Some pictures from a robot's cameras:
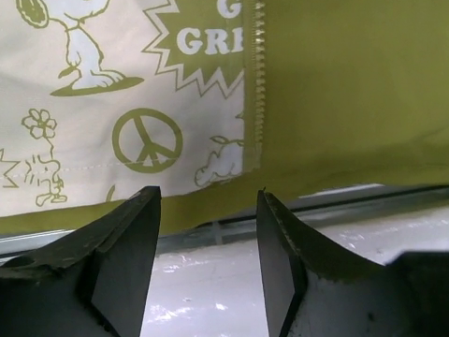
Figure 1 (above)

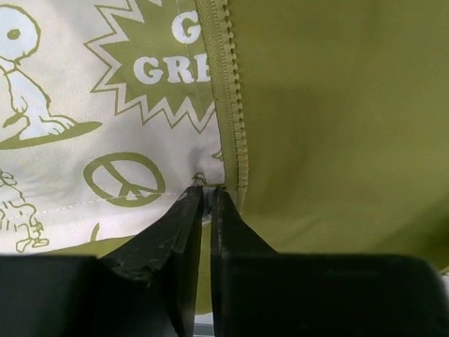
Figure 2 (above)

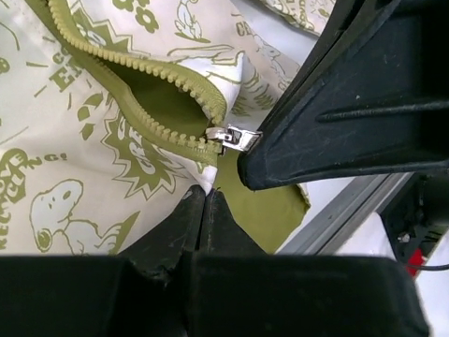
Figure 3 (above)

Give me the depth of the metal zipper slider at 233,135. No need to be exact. Approximately 6 inches
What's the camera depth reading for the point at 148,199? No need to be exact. Approximately 9 inches
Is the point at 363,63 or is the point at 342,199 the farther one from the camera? The point at 342,199
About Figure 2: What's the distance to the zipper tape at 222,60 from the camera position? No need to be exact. Approximately 5 inches
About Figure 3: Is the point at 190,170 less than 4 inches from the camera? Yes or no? No
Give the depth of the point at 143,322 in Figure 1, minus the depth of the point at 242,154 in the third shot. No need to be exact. 3 inches
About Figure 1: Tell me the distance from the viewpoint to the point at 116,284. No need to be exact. Approximately 4 inches
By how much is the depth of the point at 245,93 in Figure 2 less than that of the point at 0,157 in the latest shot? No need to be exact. 2 inches
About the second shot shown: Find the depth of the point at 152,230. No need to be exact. Approximately 4 inches
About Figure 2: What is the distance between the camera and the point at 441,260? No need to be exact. Approximately 6 inches
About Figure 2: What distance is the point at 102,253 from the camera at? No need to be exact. Approximately 6 inches
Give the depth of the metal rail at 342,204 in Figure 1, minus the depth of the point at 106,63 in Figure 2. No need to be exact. 4 inches
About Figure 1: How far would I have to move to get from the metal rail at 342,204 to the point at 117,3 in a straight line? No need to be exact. Approximately 6 inches
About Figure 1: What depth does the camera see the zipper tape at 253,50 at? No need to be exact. Approximately 6 inches
